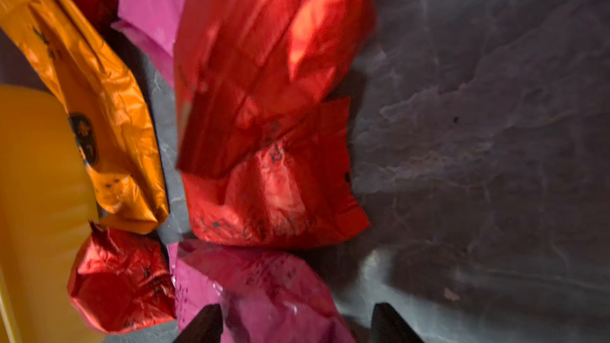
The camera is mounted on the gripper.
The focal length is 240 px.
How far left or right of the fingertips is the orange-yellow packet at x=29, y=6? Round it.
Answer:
Left 12 cm
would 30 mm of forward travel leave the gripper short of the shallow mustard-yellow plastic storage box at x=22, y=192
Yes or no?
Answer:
Yes
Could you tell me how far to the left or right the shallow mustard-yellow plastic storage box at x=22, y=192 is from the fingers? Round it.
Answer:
Left 17 cm
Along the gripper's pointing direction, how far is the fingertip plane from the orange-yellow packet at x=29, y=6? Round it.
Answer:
7 cm
